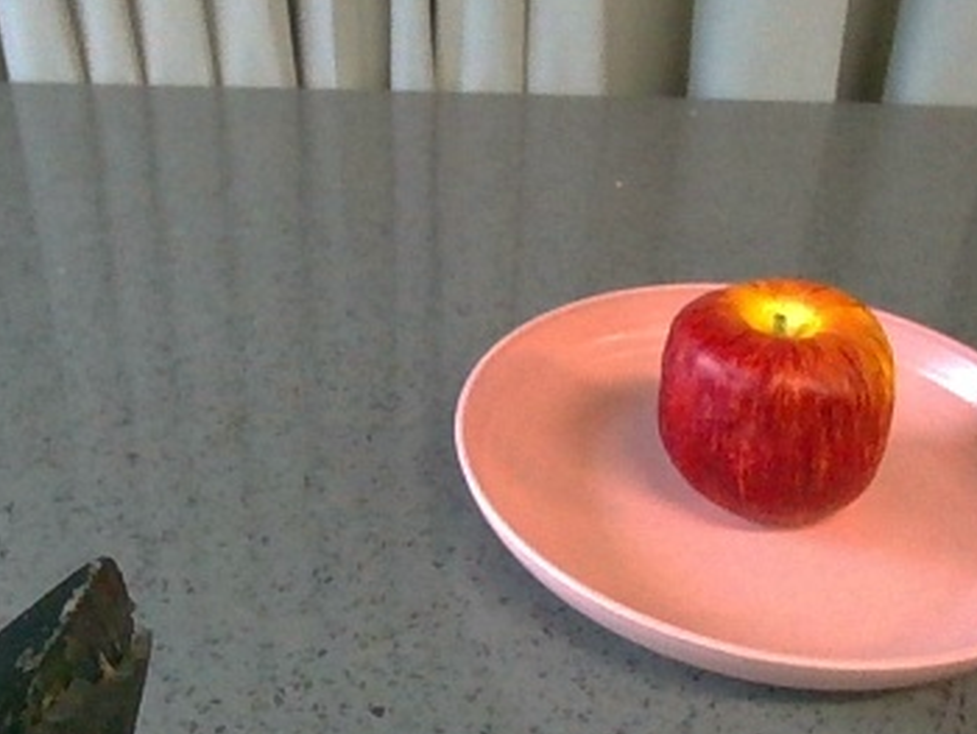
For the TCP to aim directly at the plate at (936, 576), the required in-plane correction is 12.4 centimetres to the right and 15.1 centimetres down.
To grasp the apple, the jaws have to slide right.
